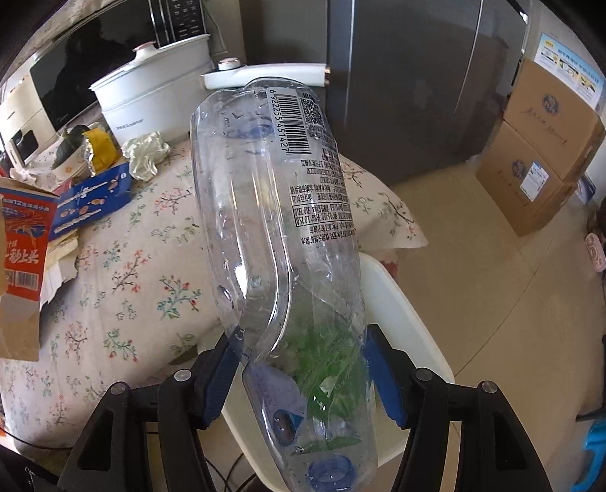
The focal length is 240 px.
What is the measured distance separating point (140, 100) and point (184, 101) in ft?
0.249

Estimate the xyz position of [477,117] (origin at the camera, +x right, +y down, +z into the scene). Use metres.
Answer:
(0.625, -0.489, 0.598)

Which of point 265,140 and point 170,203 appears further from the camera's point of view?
point 170,203

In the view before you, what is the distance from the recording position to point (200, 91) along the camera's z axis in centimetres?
31.4

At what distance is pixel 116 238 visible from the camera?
0.236 m

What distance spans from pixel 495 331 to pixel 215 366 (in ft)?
2.237

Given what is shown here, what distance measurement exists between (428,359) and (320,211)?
0.217 metres

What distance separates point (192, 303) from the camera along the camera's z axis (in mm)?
186

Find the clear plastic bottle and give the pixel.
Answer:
[279,211]

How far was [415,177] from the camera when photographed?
73.2 centimetres

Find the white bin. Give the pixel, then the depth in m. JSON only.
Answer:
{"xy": [411, 327], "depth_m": 0.231}

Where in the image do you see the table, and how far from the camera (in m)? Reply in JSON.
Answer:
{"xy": [139, 274], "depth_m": 0.206}

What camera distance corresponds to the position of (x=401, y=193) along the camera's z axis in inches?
27.17

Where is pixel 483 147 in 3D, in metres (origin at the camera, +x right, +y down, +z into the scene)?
(0.829, -0.484, 0.801)

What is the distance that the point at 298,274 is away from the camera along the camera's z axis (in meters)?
0.093

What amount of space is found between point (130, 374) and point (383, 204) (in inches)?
12.17

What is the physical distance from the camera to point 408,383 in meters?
0.067

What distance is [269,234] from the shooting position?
0.093 meters

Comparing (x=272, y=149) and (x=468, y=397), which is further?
(x=272, y=149)

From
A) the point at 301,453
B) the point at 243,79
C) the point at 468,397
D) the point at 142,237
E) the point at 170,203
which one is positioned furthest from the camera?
the point at 243,79
